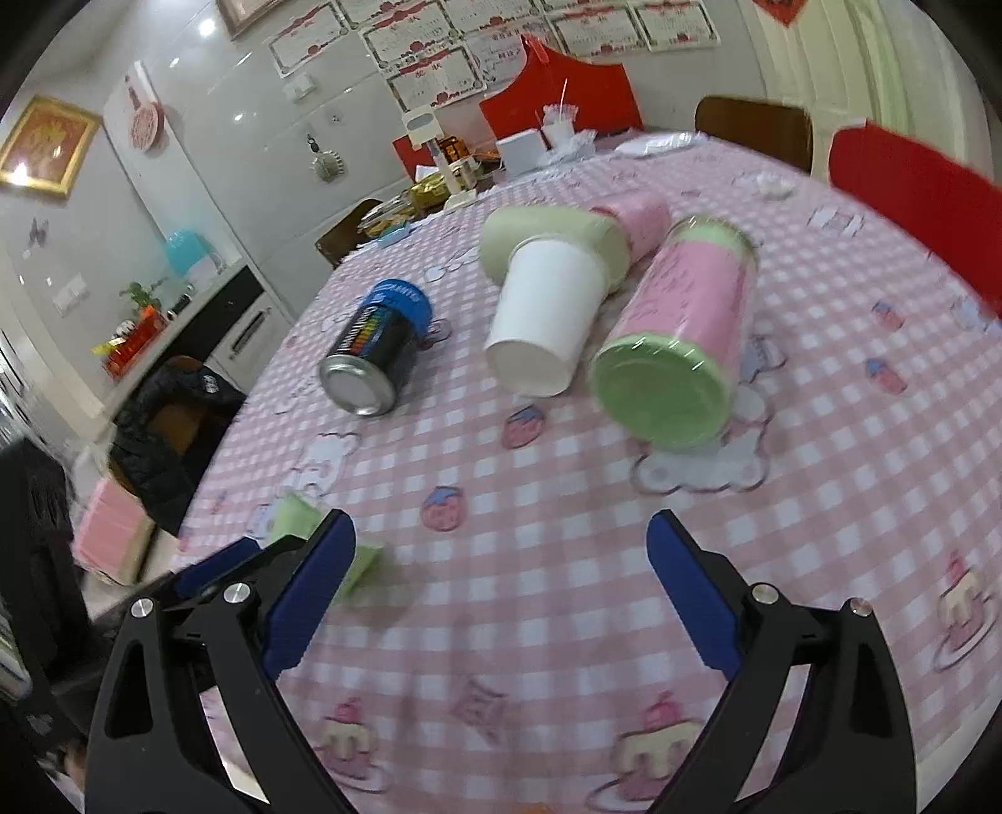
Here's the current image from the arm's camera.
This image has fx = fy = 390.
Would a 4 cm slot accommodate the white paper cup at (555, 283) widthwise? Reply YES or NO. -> NO
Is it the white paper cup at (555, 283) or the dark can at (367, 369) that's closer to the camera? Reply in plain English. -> For the white paper cup at (555, 283) versus the dark can at (367, 369), closer to the camera is the white paper cup.
